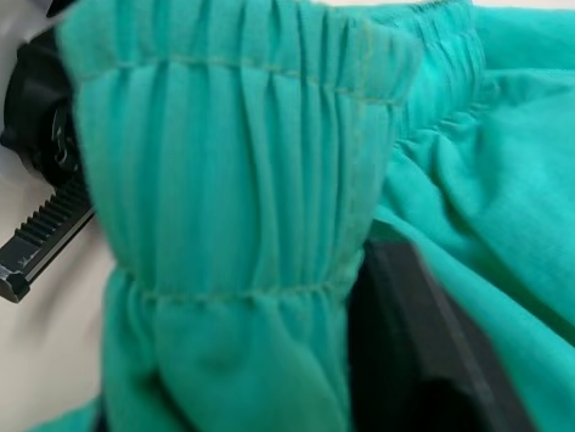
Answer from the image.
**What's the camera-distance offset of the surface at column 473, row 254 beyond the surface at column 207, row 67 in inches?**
About 1.6 inches further away.

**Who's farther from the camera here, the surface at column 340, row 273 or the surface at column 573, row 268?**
Looks like the surface at column 573, row 268.

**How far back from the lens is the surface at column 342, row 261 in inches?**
About 2.6 inches.

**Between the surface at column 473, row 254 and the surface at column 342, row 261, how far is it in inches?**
Looks like 1.8 inches.

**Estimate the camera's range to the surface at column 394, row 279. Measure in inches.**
2.6 inches from the camera.

